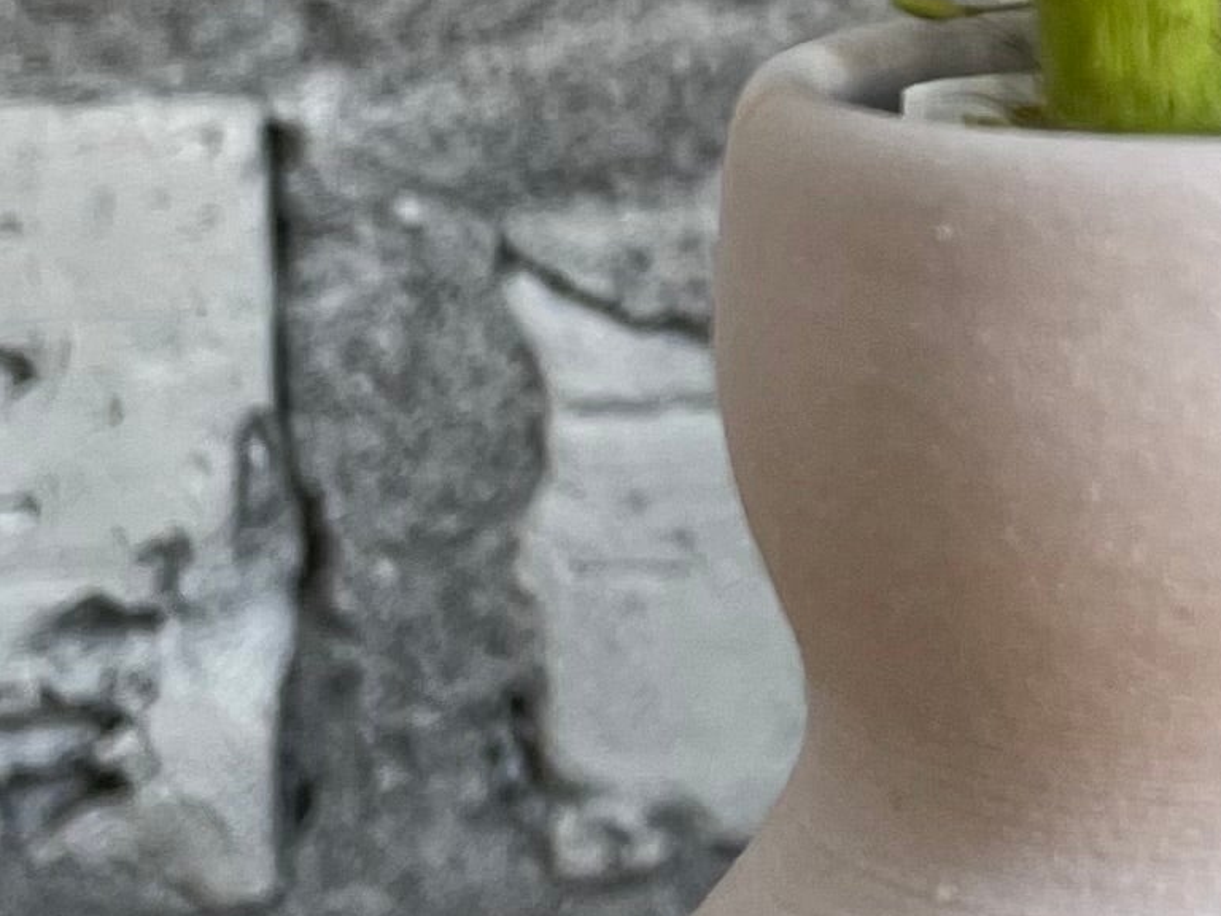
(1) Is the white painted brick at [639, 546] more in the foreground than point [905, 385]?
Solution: Nope.
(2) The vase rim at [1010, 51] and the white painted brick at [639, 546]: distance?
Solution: Approx. 12.7 cm.
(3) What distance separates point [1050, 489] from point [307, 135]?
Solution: Approx. 15.4 cm.
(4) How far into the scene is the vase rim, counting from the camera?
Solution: Approx. 31.2 cm.
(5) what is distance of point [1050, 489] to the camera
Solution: Approx. 28.0 cm.
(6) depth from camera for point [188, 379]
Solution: Approx. 42.5 cm.
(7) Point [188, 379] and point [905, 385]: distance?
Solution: Approx. 15.3 cm.
